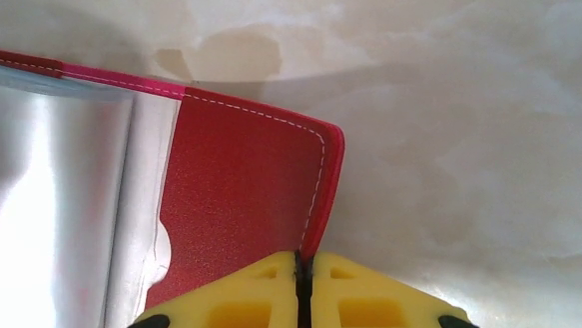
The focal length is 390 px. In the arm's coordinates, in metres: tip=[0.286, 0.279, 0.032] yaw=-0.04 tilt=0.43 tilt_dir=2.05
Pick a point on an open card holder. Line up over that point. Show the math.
Open card holder: pixel (245, 191)
Where the gripper would land: (317, 249)
Error right in the picture: about -0.022 m
Error up in the picture: about 0.015 m
Picture right, in the arm's axes = (cos(yaw), sin(yaw)) = (cos(-0.04), sin(-0.04)) = (0.999, -0.040)
Picture up, in the arm's axes = (-sin(yaw), cos(yaw)) = (0.040, 0.999)
Move = error right * picture right + error up * picture up = -0.022 * (0.999, -0.040) + 0.015 * (0.040, 0.999) = (-0.021, 0.016) m
New position = tip + move = (0.286, 0.279) + (-0.021, 0.016) = (0.265, 0.295) m
Length of the move = sqrt((-0.021)^2 + 0.016^2) = 0.026 m
Lined up before moving (within 0.02 m)? 0.026 >= 0.02, so no
